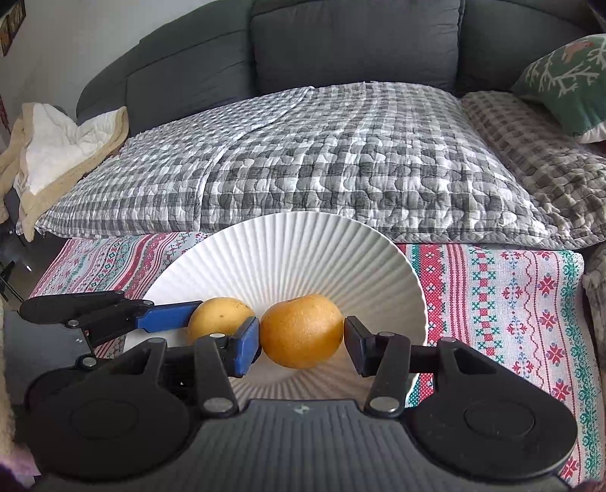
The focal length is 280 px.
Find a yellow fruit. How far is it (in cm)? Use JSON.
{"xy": [302, 330], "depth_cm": 13.4}
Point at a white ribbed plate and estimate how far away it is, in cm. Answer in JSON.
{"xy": [266, 260], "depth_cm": 23.5}
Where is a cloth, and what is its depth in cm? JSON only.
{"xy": [514, 304], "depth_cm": 16.2}
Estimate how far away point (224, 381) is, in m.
0.07
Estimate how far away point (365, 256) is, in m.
0.20
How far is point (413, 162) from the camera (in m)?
0.24
